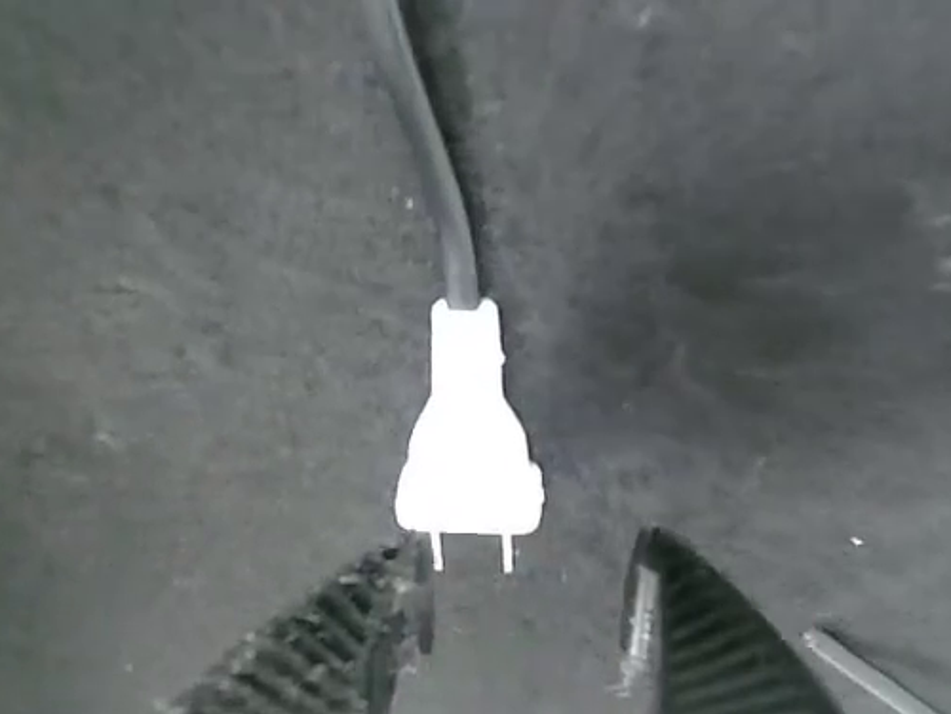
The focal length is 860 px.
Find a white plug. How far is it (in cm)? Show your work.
Position in the image: (472, 480)
Edge pixels: (468, 534), (475, 312)
Span in pixels = sqrt((475 - 468)**2 + (534 - 312)**2) = 222 px
Real span ~ 3.2 cm
Depth = focal length * real span / span in pixels = 860 * 3.2 / 222 = 12.4 cm
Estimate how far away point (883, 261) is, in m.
0.121
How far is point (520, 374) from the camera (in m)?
0.139
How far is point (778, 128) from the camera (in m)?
0.109
